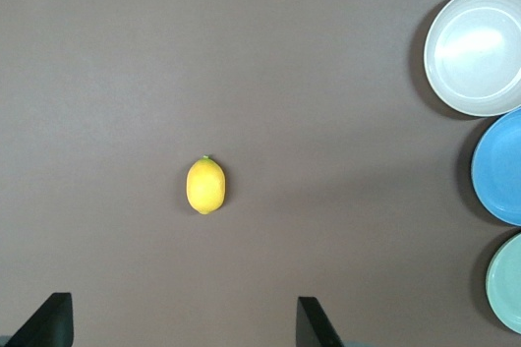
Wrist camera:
In the real world, how wide is the yellow lemon (millimeters)? No need to be exact.

63 millimetres

So how long's the yellow lemon (millimeters)? No need to be exact.

92 millimetres

What's the range from the camera to the yellow lemon (millimeters)? No need to be exact.

583 millimetres

